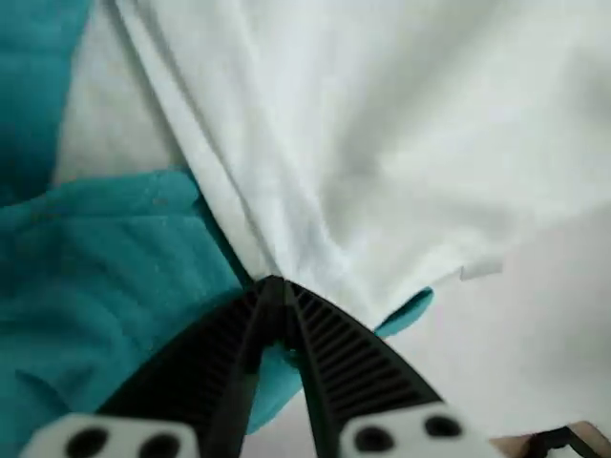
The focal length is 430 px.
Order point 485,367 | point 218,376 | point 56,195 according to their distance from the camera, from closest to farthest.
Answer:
point 218,376, point 56,195, point 485,367

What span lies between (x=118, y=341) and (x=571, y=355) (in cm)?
17.5

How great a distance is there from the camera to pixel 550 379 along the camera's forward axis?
18.7 centimetres

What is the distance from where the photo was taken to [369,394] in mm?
86

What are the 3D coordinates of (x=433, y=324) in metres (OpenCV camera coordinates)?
(0.052, 0.038, 0.165)

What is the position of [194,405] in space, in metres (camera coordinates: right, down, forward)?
(-0.019, 0.035, 0.083)

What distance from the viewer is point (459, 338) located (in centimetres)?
17.0

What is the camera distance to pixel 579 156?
135 millimetres

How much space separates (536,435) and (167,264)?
0.191 metres

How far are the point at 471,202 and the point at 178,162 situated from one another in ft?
0.312

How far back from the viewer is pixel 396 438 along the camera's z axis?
7.2cm

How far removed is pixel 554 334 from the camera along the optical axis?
0.564ft

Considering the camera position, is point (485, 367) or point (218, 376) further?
point (485, 367)

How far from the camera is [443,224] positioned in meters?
0.142

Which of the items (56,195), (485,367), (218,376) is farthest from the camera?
(485,367)

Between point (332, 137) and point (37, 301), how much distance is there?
0.104 m

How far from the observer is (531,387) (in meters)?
0.189

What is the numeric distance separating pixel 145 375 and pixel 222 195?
61 mm

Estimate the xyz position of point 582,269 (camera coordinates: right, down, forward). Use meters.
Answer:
(0.103, 0.016, 0.155)

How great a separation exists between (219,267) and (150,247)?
0.022 meters

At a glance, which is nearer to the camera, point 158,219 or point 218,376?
point 218,376

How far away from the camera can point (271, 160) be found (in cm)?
13.4
